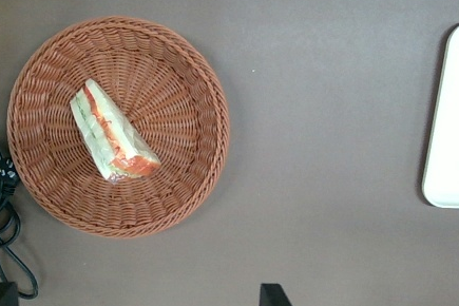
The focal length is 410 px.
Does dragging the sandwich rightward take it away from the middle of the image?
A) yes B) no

B)

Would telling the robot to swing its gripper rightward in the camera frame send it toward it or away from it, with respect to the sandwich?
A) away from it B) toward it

A)

